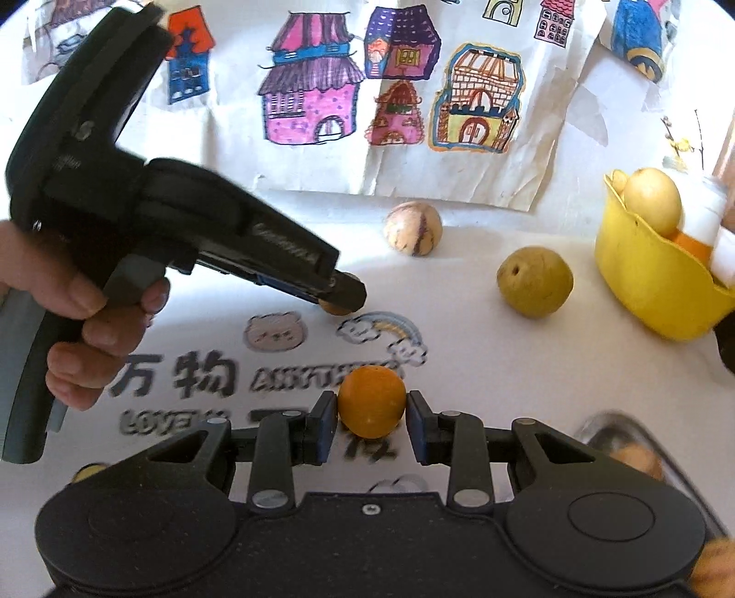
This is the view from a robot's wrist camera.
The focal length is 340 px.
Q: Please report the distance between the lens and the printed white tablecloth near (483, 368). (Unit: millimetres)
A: Around 209 millimetres
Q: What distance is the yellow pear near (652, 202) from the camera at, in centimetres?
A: Around 19.0 centimetres
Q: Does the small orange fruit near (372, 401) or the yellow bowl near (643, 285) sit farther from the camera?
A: The yellow bowl
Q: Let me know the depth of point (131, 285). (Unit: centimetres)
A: Around 10.8 centimetres
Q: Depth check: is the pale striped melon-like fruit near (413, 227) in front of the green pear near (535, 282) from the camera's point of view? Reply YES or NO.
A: NO
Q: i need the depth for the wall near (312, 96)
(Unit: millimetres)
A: Around 217 millimetres
